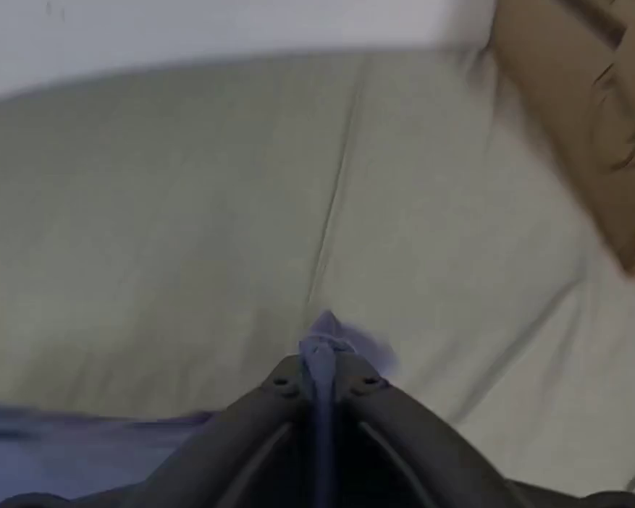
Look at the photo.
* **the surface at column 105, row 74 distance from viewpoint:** 779 millimeters
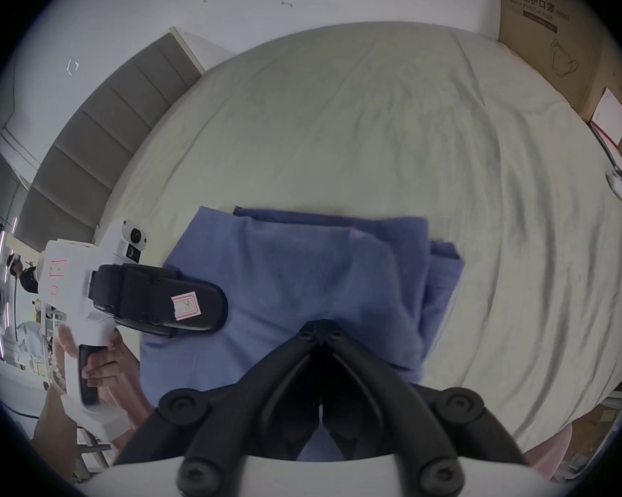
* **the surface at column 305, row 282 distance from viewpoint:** 151 millimeters
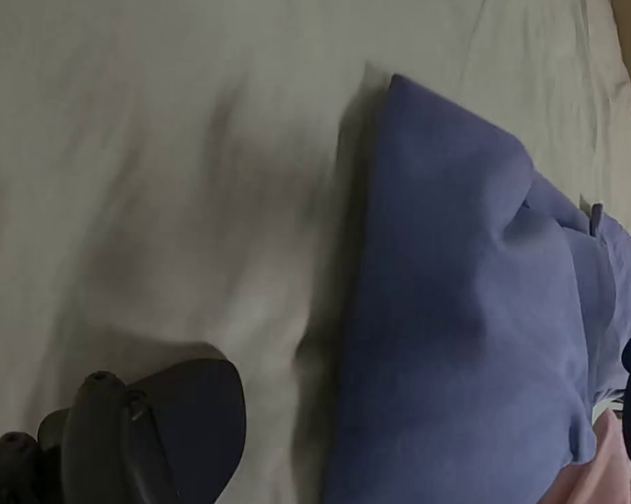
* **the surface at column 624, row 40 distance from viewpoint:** 613 millimeters
